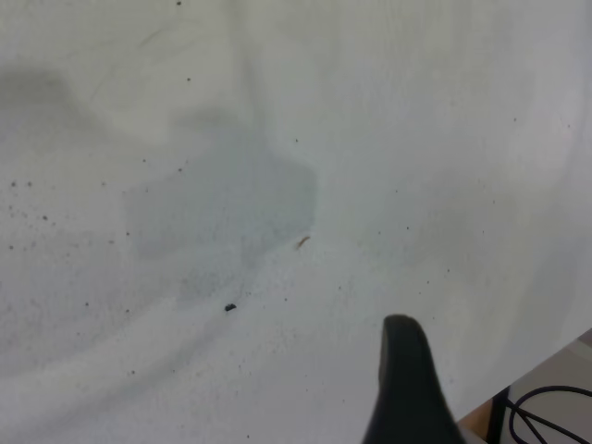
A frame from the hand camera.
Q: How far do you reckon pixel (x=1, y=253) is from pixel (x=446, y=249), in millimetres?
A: 175 mm
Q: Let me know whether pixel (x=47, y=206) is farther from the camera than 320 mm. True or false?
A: false
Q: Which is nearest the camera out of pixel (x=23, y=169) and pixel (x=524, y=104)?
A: pixel (x=23, y=169)
